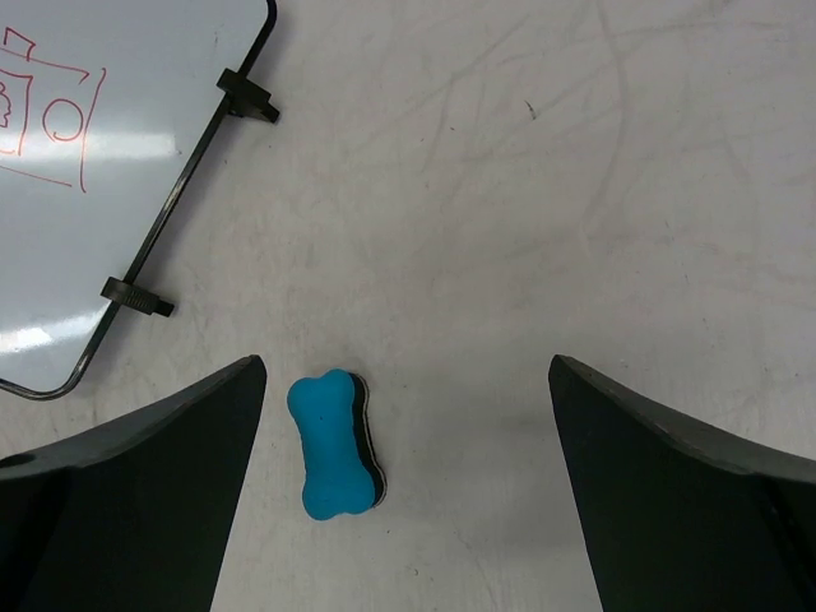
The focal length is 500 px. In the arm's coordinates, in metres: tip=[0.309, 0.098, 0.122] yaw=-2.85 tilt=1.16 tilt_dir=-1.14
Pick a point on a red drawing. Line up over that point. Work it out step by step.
Red drawing: pixel (49, 98)
Where the gripper would land: (477, 400)
Gap right in the picture ≈ -0.237 m
Gap up in the picture ≈ 0.179 m
Picture right, in the arm's axes = (cos(yaw), sin(yaw)) = (cos(-2.85), sin(-2.85)) = (-0.958, -0.287)
Picture up, in the arm's axes = (-sin(yaw), cos(yaw)) = (0.287, -0.958)
Move = gap right × picture right + gap up × picture up = -0.237 × (-0.958, -0.287) + 0.179 × (0.287, -0.958) = (0.278, -0.103) m
New position = tip + move = (0.309, 0.098) + (0.278, -0.103) = (0.587, -0.005) m
Length of the move = √(0.278² + (-0.103)²) = 0.296 m
Lined up before the move (within 0.02 m)? 0.296 ≥ 0.02, so no
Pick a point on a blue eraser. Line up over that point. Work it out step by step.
Blue eraser: pixel (327, 404)
Where the gripper would land: (477, 400)
Gap right in the picture ≈ -0.075 m
Gap up in the picture ≈ -0.002 m
Picture right, in the arm's axes = (cos(yaw), sin(yaw)) = (cos(-2.85), sin(-2.85)) = (-0.958, -0.287)
Picture up, in the arm's axes = (-sin(yaw), cos(yaw)) = (0.287, -0.958)
Move = gap right × picture right + gap up × picture up = -0.075 × (-0.958, -0.287) + (-0.002) × (0.287, -0.958) = (0.071, 0.023) m
New position = tip + move = (0.309, 0.098) + (0.071, 0.023) = (0.380, 0.121) m
Length of the move = √(0.071² + 0.023²) = 0.075 m
Lined up before the move (within 0.02 m)? 0.075 ≥ 0.02, so no
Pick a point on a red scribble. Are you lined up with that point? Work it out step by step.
Red scribble: pixel (55, 137)
Where the gripper would land: (477, 400)
Gap right in the picture ≈ -0.237 m
Gap up in the picture ≈ 0.158 m
Picture right, in the arm's axes = (cos(yaw), sin(yaw)) = (cos(-2.85), sin(-2.85)) = (-0.958, -0.287)
Picture up, in the arm's axes = (-sin(yaw), cos(yaw)) = (0.287, -0.958)
Move = gap right × picture right + gap up × picture up = -0.237 × (-0.958, -0.287) + 0.158 × (0.287, -0.958) = (0.272, -0.083) m
New position = tip + move = (0.309, 0.098) + (0.272, -0.083) = (0.581, 0.015) m
Length of the move = √(0.272² + (-0.083)²) = 0.284 m
Lined up (within 0.02 m)? 0.284 ≥ 0.02, so no
